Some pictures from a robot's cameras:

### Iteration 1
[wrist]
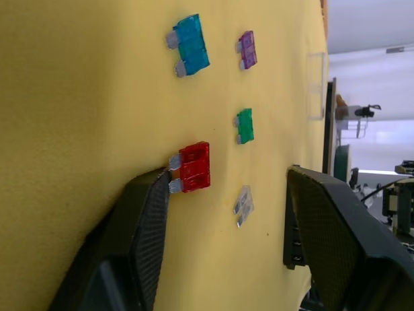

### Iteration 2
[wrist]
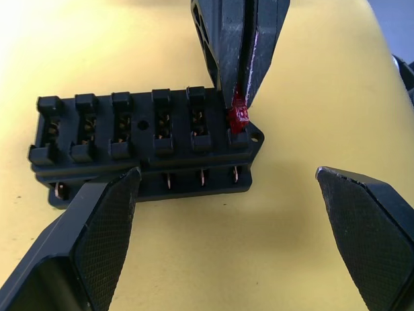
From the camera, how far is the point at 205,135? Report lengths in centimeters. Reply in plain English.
Around 11.1 cm.
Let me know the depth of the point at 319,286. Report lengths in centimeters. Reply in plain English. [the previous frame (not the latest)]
Depth: 7.3 cm.
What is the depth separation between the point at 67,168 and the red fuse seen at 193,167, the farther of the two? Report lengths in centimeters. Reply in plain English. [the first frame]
That's about 3.9 cm.
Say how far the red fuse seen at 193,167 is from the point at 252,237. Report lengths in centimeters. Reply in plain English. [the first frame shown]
Around 8.8 cm, point to point.
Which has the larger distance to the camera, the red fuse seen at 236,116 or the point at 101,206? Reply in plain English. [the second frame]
The red fuse seen at 236,116 is further away.
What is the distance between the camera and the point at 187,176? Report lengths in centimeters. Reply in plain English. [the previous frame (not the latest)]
It's 10.2 cm away.
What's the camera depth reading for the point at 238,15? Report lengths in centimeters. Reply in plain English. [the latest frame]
The point at 238,15 sits about 8.4 cm away.
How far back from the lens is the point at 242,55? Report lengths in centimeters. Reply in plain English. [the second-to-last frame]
I'd estimate 15.1 cm.
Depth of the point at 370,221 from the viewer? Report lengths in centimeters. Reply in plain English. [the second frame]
Looks like 7.1 cm.
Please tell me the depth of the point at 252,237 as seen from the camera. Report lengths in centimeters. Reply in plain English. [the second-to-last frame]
16.8 cm from the camera.
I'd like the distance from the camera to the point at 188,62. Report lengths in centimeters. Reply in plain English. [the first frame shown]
10.0 cm from the camera.
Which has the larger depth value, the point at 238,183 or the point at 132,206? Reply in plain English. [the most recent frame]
My answer is the point at 238,183.
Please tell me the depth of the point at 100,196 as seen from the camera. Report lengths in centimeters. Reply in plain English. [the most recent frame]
6.9 cm.
